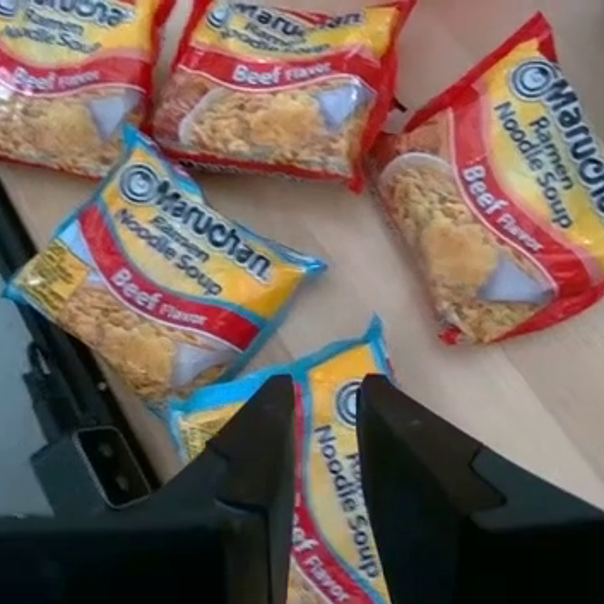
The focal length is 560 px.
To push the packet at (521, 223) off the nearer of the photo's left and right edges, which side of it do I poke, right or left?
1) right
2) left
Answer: 2) left
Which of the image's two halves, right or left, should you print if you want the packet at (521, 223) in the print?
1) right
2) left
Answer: 1) right
